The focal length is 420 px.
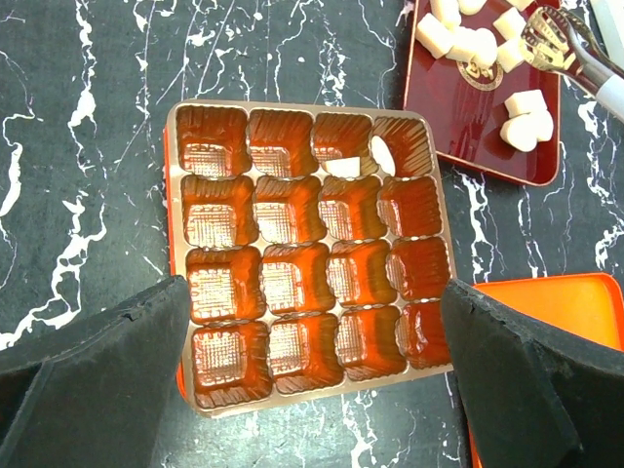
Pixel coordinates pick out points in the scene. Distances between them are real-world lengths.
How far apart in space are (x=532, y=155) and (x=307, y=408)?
316 millimetres

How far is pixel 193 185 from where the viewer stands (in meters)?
0.256

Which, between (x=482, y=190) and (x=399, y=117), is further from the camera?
(x=482, y=190)

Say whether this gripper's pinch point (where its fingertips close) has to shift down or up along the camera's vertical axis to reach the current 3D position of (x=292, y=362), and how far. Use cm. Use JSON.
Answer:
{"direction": "down", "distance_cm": 6.7}

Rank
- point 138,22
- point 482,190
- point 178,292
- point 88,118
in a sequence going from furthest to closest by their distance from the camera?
point 482,190, point 138,22, point 88,118, point 178,292

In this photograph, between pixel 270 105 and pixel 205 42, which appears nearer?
pixel 270 105

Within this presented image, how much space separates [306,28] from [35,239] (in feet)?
0.859

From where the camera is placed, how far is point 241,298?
0.919 ft

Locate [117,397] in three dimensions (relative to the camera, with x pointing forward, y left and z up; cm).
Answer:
(9.7, 4.5, -3.8)

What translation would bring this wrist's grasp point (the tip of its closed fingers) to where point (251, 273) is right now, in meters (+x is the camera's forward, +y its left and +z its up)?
(0.123, 0.040, -0.006)

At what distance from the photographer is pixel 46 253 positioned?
268 mm

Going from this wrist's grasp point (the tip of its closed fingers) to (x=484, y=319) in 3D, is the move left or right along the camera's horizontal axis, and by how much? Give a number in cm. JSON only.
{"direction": "right", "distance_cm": 4.4}

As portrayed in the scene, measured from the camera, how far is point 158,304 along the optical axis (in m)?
0.120

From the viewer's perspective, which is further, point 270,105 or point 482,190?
point 482,190

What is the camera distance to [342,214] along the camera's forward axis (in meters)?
0.316

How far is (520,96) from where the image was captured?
0.395 meters

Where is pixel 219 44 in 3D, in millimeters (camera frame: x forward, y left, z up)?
(330, 72, 148)

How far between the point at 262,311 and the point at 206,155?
0.115m

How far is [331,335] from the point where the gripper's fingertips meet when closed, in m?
0.123

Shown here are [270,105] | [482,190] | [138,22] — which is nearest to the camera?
[270,105]

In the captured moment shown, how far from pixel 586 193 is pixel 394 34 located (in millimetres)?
254

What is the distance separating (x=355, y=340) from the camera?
300 mm

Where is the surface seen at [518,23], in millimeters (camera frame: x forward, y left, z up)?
(422, -210, 214)

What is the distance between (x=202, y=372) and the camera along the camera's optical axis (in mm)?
263

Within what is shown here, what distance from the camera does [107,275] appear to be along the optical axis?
27.6 cm

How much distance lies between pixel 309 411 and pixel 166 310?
0.206 metres

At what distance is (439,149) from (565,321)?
19.7cm
